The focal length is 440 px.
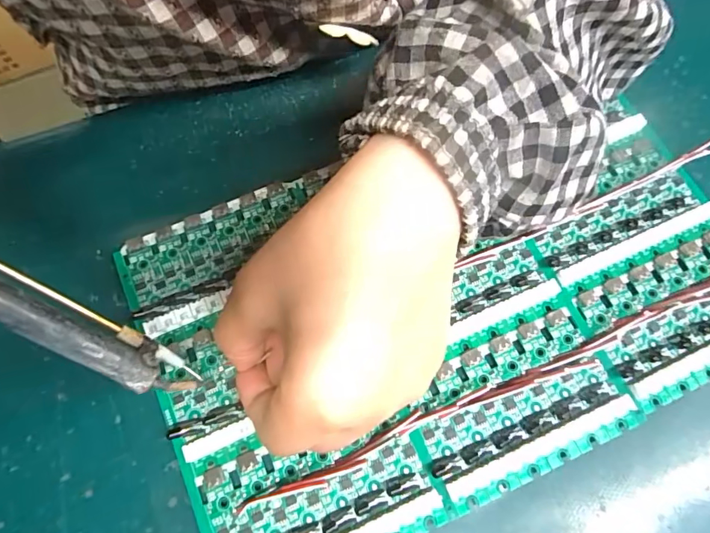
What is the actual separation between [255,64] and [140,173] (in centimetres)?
9.0

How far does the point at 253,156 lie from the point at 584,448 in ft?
0.760

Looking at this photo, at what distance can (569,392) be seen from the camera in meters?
0.208

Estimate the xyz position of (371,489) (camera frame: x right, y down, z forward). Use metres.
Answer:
(0.007, 0.101, 0.192)

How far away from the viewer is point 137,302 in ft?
0.735

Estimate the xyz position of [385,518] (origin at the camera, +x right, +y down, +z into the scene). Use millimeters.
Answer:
(13, 109, 183)

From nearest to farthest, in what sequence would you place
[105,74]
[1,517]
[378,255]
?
[378,255] < [1,517] < [105,74]

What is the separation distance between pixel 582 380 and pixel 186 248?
0.213 metres

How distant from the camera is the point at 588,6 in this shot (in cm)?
19.2

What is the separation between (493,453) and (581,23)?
0.634ft

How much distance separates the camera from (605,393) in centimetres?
20.8

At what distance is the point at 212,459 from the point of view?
19.7 cm

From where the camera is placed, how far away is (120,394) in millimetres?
210

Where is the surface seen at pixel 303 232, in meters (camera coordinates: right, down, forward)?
(-0.017, -0.011, 0.148)

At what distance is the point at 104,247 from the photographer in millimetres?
238

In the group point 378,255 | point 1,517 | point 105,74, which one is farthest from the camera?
point 105,74

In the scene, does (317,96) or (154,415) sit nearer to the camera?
(154,415)

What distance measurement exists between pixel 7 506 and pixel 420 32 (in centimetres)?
26.5

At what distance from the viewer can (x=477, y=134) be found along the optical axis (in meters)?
0.155

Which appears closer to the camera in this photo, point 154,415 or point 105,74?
point 154,415

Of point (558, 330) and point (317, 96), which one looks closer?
point (558, 330)

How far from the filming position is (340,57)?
27.8cm

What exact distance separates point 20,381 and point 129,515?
86 mm
